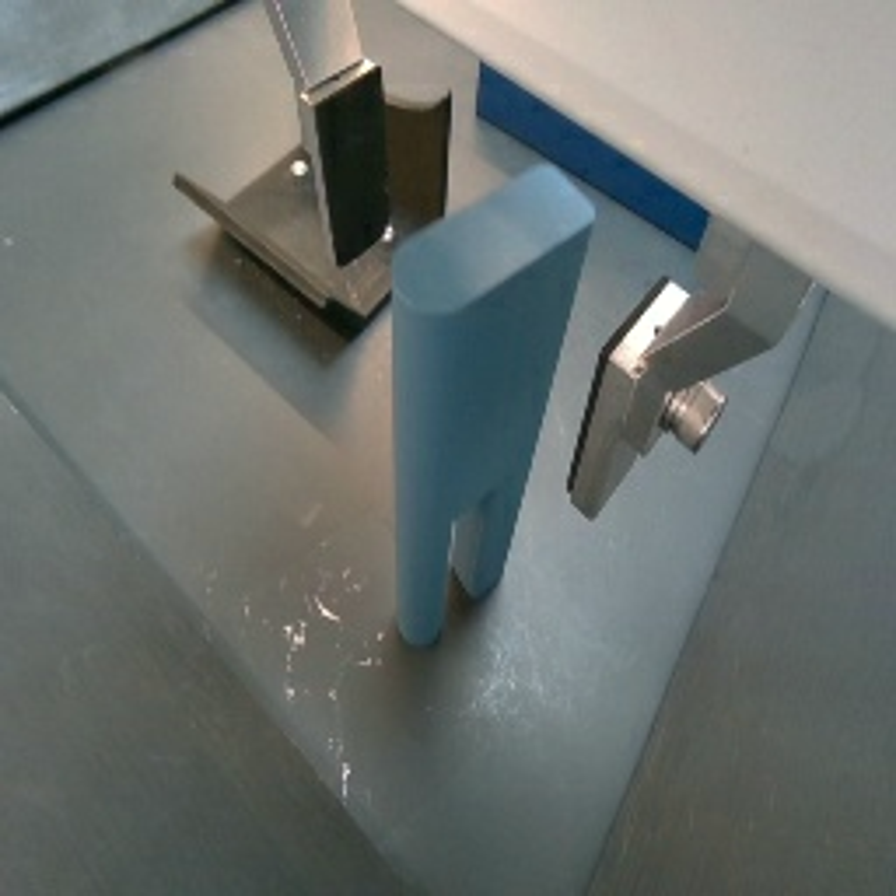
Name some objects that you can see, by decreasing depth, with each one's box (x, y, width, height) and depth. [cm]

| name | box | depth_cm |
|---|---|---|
| blue plastic block | [476, 66, 231, 182] | 40.0 |
| dark metal bracket | [175, 91, 277, 238] | 34.3 |
| blue plastic block | [392, 164, 203, 480] | 11.8 |

